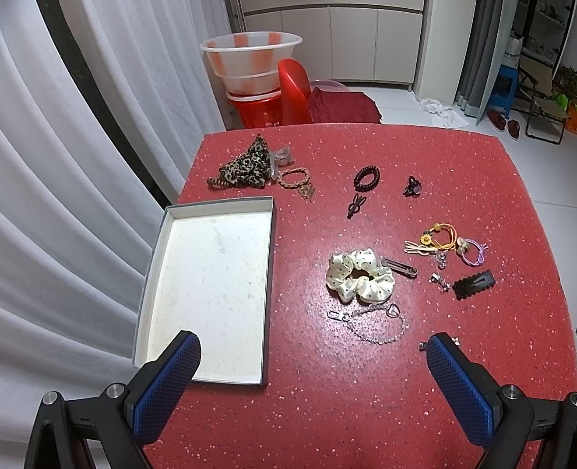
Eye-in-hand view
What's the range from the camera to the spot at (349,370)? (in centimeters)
32.0 centimeters
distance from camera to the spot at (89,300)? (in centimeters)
42.6 centimeters
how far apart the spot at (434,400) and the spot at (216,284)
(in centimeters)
36.5 centimeters
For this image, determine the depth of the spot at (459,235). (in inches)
15.7 inches
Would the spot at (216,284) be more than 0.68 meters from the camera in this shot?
No
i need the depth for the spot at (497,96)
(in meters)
1.313 meters
